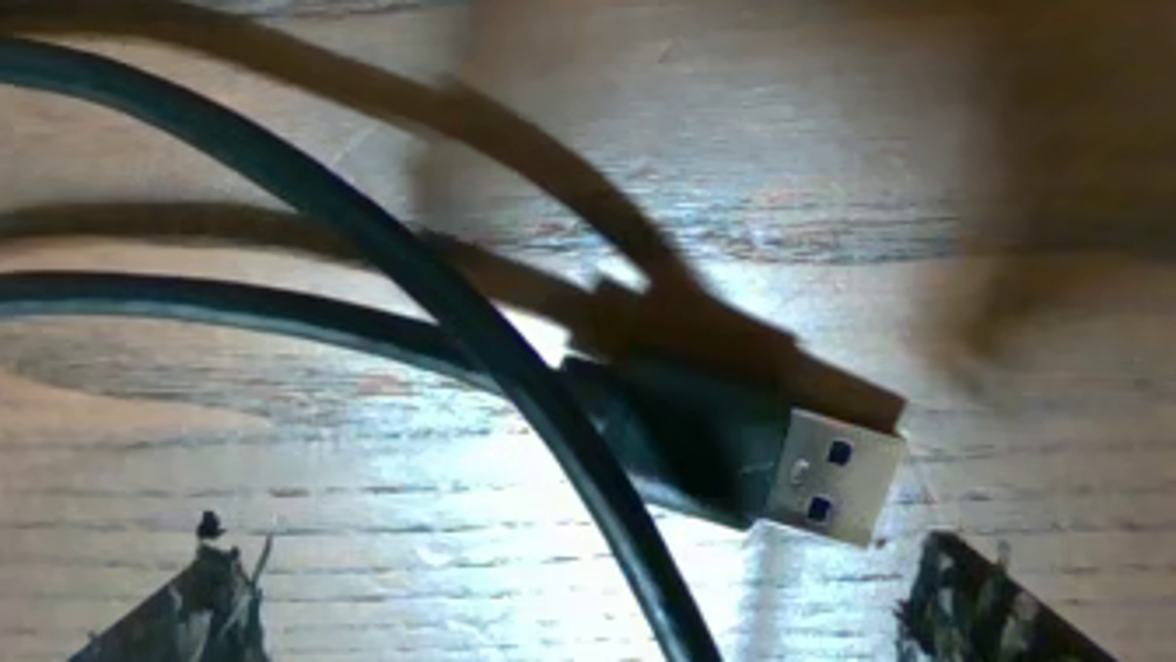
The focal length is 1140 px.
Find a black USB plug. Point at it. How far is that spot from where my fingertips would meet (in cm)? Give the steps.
Where the fingertips would meet: at (561, 657), depth ~ 9.5 cm
Black USB plug: at (733, 457), depth ~ 11.3 cm
Ahead = object depth - fingertip depth = 11.3 - 9.5 = 1.8 cm
Right of the fingertips ~ 1.7 cm
Down from the fingertips ~ -1.3 cm
Total distance = sqrt(ahead**2 + right**2 + down**2) = sqrt(1.8**2 + 1.7**2 + (-1.3)**2) = 2.8 cm
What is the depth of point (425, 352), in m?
0.118
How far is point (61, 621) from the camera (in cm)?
15.1
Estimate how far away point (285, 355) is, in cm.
12.5
